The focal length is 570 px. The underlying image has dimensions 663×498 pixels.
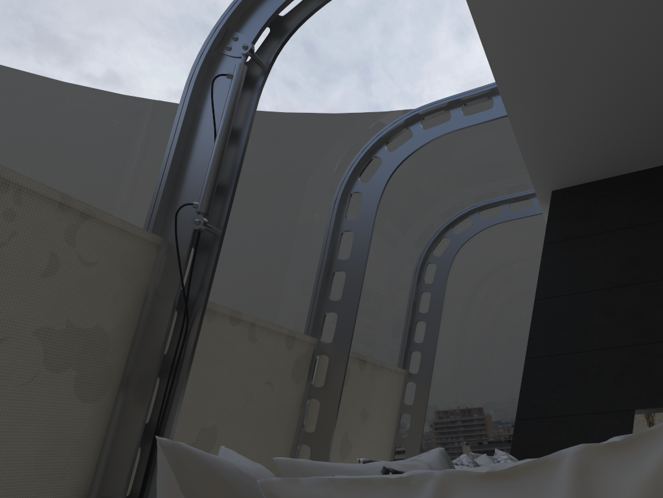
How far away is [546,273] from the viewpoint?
4.49 meters

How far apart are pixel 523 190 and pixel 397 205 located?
136cm

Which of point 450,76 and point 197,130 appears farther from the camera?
point 450,76

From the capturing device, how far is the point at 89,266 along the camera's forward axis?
226 centimetres

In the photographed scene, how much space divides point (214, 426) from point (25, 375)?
1.18 meters

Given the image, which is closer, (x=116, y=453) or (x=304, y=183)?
(x=116, y=453)

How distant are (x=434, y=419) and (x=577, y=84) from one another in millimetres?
3266

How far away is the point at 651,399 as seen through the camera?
3.93 m

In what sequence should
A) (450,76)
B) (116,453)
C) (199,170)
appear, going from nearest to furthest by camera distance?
(116,453), (199,170), (450,76)

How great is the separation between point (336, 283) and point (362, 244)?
42 centimetres

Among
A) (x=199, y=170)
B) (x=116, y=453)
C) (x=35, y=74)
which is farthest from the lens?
(x=199, y=170)

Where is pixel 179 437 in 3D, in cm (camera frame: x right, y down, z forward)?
(-74, 92, 280)

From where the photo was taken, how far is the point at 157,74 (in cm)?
259

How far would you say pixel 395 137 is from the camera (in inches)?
167

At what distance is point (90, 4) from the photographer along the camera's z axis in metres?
2.27

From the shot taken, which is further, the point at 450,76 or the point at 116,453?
the point at 450,76

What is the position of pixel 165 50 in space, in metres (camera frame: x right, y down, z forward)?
(-0.76, -0.90, 2.62)

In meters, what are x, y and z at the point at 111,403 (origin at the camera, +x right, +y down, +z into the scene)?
(-0.93, 0.65, 2.41)

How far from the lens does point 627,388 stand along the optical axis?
4.02 m

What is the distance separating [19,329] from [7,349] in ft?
0.26

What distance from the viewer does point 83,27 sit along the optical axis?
2.25 meters

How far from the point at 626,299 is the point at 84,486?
3706mm

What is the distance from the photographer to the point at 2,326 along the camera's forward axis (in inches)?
77.8
